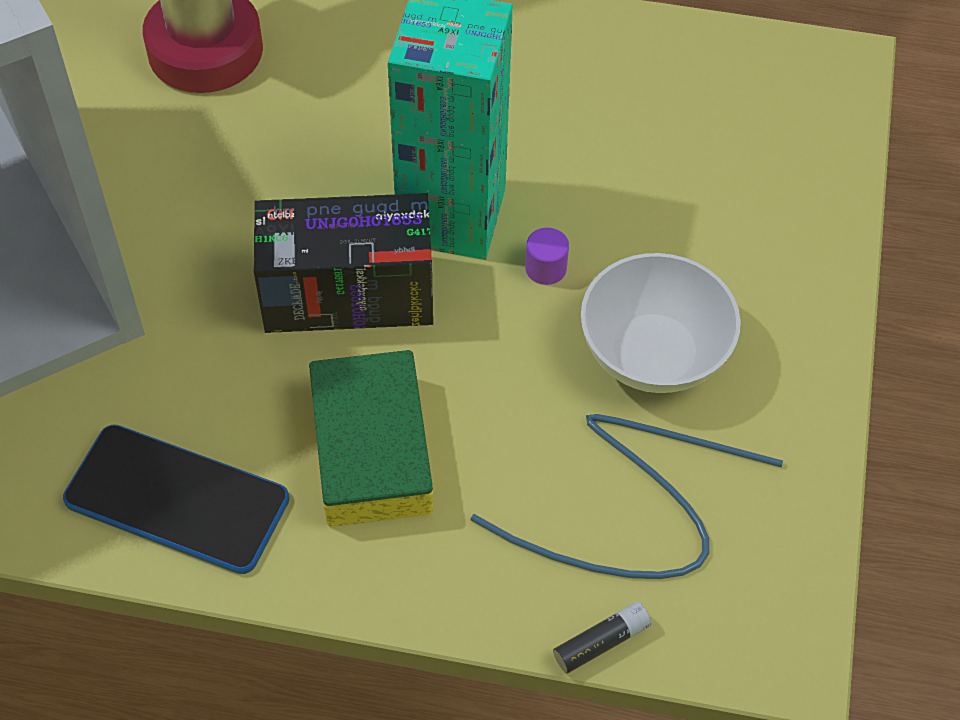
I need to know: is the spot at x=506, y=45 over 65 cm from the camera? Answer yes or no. Yes
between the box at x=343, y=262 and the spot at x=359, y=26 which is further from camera spot at x=359, y=26
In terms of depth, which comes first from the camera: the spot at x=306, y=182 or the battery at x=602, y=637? battery at x=602, y=637
